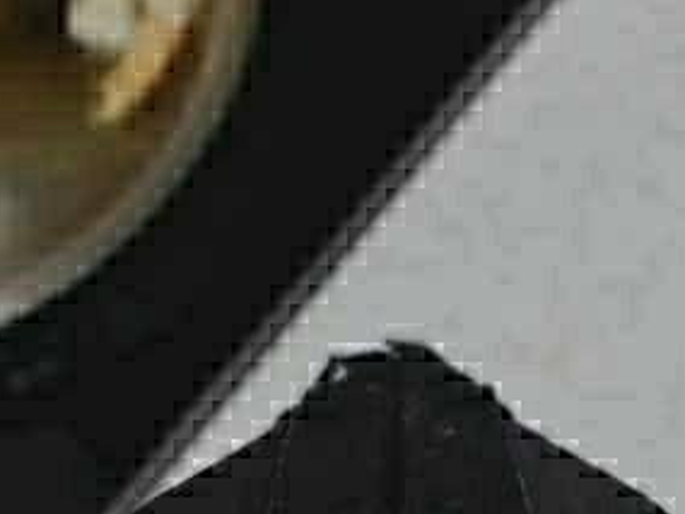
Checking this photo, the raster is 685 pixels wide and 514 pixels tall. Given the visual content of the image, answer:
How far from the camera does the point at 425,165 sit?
421mm

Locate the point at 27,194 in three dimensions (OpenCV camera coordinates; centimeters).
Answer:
(-9.1, -1.8, 45.6)

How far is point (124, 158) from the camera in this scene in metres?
0.445

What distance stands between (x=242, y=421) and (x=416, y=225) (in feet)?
0.227

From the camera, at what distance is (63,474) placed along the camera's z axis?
423 mm

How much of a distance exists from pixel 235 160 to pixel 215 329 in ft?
0.162

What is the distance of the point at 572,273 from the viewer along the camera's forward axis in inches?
15.95

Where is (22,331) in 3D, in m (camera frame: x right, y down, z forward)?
(-0.089, 0.021, 0.438)

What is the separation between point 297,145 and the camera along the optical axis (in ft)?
1.428

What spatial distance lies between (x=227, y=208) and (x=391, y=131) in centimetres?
5.0

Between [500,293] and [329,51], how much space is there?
89mm

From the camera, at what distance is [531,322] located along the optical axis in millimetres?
402

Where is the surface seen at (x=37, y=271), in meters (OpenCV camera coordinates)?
(-0.078, 0.004, 0.406)

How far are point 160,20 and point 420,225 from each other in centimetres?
10.0

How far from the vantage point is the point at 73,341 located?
0.435 metres

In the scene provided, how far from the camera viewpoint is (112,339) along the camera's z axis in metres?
0.432

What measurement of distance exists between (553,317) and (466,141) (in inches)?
2.16

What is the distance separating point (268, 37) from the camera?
448mm
